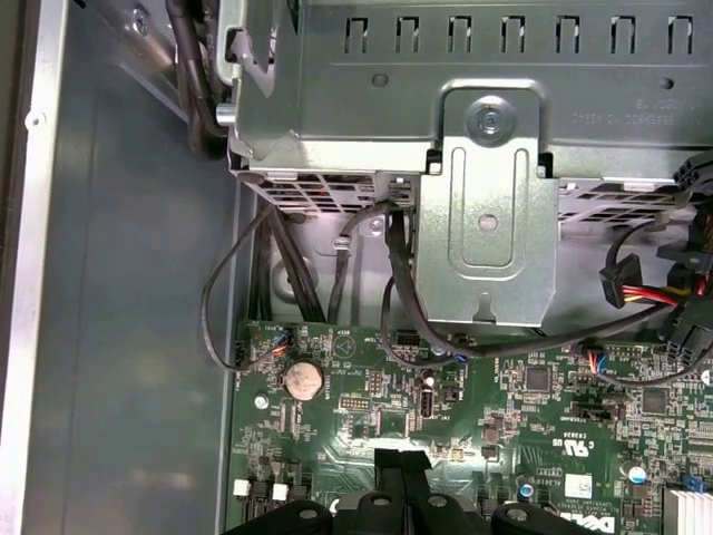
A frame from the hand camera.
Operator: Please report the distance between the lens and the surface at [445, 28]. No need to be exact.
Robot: Somewhere near 16 cm.
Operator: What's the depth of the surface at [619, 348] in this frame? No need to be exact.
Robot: About 23 cm.
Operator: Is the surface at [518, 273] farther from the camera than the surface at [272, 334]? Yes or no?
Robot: No.
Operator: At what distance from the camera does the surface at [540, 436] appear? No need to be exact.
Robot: Depth: 23 cm.
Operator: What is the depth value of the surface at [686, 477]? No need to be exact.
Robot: The depth is 22 cm.
